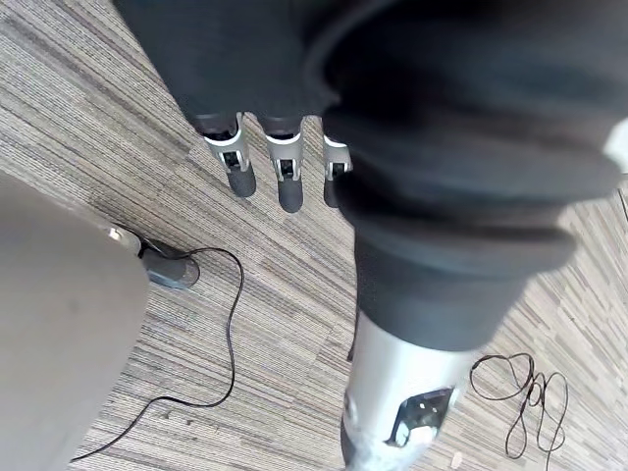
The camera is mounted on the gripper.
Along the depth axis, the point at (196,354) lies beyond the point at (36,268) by 19.9 inches.
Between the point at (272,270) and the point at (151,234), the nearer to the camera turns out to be the point at (151,234).
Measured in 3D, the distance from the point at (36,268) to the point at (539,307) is 56.0 inches.
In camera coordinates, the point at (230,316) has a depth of 24.7 inches.
